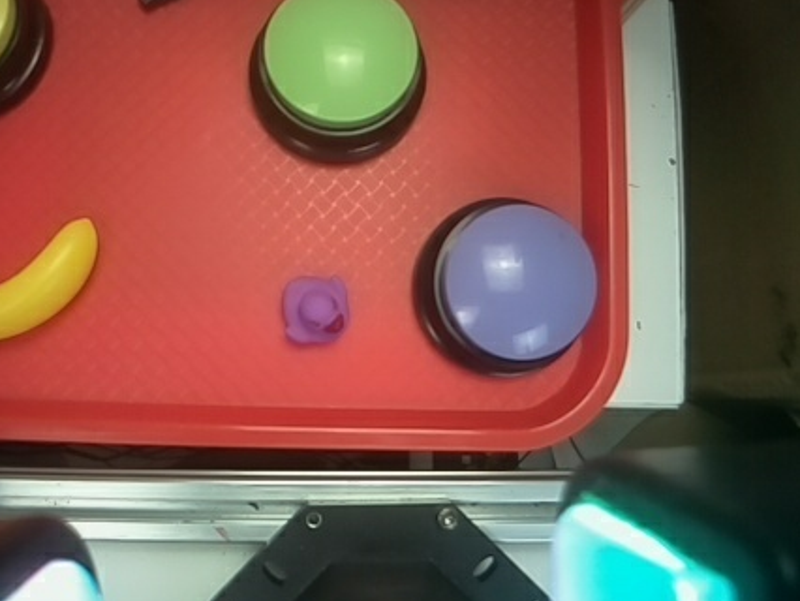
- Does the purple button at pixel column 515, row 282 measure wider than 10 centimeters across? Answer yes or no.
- no
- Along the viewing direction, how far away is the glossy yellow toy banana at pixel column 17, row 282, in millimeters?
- I'd estimate 284 millimeters.
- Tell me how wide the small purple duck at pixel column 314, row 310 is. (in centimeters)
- Best guess: 3.1 centimeters.
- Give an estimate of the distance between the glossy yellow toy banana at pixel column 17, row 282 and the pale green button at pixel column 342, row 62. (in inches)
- Somewhere around 7.1 inches.
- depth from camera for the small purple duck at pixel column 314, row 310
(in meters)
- About 0.284 meters.
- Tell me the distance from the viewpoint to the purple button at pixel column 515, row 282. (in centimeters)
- Somewhere near 27.8 centimeters.
